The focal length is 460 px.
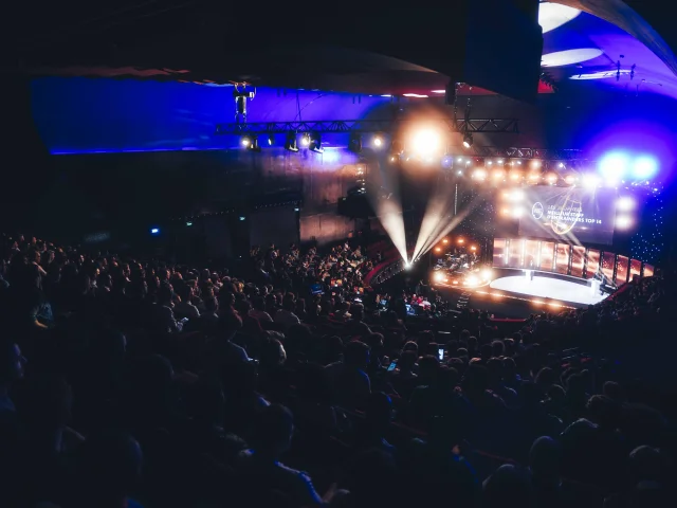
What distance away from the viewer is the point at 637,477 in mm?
2732

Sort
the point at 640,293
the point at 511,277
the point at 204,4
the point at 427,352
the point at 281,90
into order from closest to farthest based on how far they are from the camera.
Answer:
the point at 204,4, the point at 427,352, the point at 640,293, the point at 281,90, the point at 511,277

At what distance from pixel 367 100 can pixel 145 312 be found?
53.2 feet

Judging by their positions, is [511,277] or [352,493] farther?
[511,277]

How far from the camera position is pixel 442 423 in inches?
101

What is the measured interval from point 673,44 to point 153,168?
13667 mm

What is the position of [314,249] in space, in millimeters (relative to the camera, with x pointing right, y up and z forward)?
(-961, 192, 18469)

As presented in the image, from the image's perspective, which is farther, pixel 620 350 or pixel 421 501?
pixel 620 350

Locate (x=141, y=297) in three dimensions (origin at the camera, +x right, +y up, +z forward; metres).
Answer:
(-2.47, -0.55, 5.72)

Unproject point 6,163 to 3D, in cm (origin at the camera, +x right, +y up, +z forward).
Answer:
(-775, 211, 1068)

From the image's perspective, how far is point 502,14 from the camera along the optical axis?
2.40 metres

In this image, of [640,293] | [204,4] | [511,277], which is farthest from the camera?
[511,277]

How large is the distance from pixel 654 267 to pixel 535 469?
640 inches

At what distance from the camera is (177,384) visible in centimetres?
317

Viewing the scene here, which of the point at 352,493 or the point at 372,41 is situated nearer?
the point at 352,493

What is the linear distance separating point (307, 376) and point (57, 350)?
70.9 inches

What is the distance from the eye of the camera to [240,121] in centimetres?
1647

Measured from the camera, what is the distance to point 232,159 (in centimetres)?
1656

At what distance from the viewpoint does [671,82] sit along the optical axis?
24.5 ft

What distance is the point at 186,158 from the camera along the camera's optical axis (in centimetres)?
1503

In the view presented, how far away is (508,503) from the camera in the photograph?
84.1 inches

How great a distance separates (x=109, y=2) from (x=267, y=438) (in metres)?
3.50

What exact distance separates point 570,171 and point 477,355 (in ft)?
38.9
